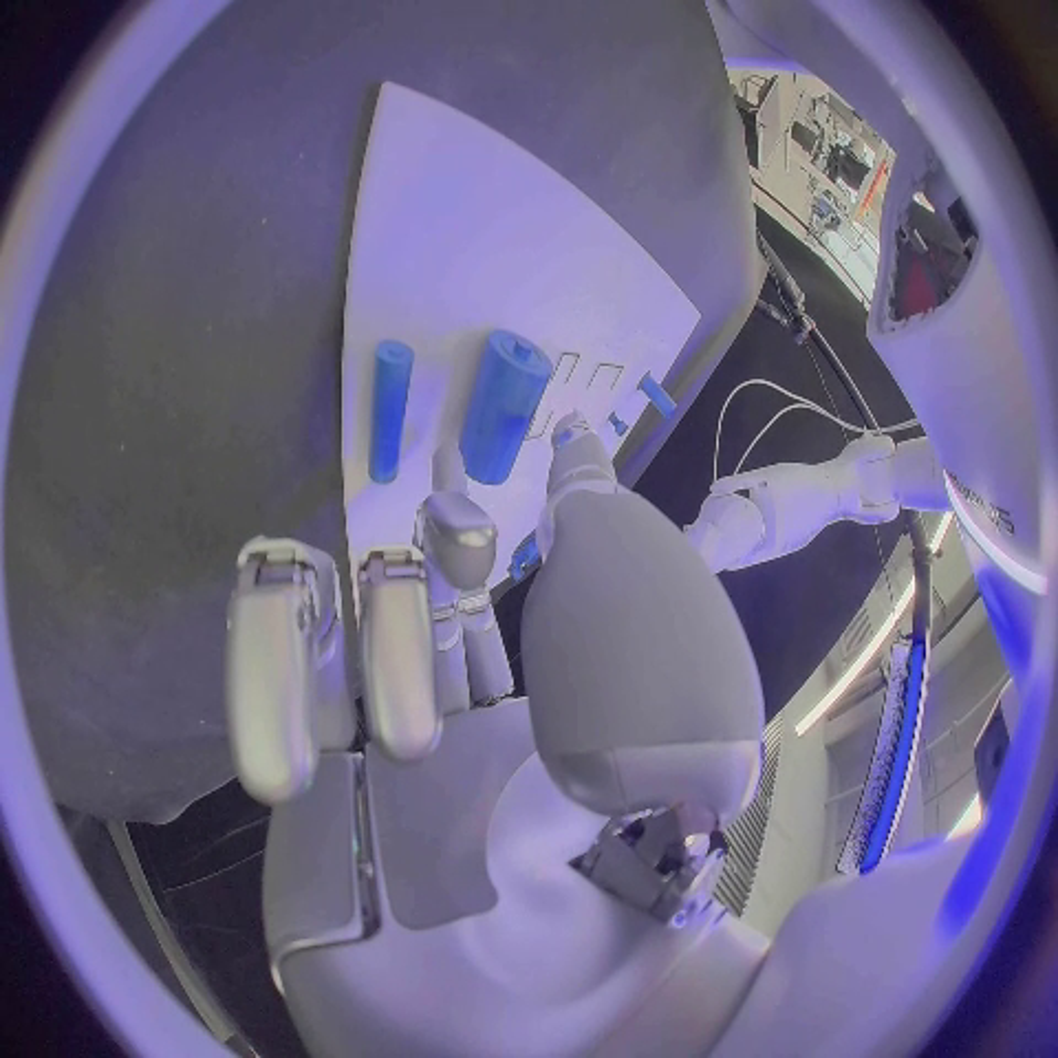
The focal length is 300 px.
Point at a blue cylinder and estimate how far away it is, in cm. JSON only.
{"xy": [512, 380], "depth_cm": 12.1}
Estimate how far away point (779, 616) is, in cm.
77.6
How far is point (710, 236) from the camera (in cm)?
18.9
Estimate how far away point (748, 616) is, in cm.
83.8
